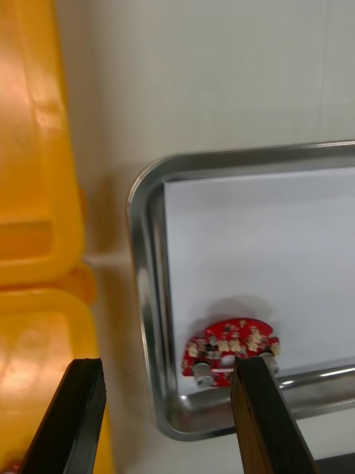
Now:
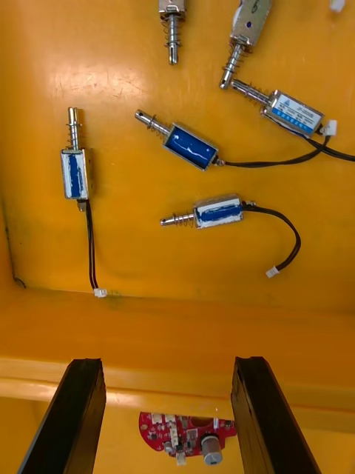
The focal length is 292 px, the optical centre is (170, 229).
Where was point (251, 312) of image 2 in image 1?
out of view
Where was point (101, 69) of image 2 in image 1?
out of view
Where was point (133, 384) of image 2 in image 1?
out of view
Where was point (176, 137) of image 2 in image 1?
out of view
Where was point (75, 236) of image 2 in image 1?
out of view
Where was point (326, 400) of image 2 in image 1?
out of view
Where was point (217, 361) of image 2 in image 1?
out of view
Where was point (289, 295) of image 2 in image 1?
out of view
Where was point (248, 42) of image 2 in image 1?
out of view
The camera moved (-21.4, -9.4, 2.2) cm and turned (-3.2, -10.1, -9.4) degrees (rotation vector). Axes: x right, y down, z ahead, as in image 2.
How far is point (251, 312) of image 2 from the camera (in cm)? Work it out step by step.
In image 1: out of view, so can't triangulate
Depth by eye ≈ 21.4 cm
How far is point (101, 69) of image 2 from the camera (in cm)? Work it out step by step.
In image 1: out of view, so can't triangulate
Depth by eye ≈ 16.9 cm
